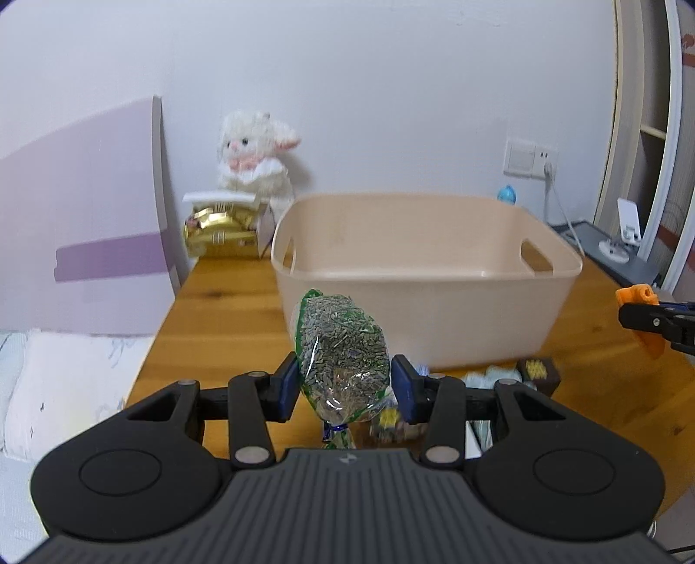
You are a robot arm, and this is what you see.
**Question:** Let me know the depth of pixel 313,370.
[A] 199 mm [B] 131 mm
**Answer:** B

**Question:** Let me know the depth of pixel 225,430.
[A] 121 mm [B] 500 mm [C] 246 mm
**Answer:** C

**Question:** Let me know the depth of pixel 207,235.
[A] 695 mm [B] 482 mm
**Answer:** B

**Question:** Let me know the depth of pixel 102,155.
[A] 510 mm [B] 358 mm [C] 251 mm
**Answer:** A

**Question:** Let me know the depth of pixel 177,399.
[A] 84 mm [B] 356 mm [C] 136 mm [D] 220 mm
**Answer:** A

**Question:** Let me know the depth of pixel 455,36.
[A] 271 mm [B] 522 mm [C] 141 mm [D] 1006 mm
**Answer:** B

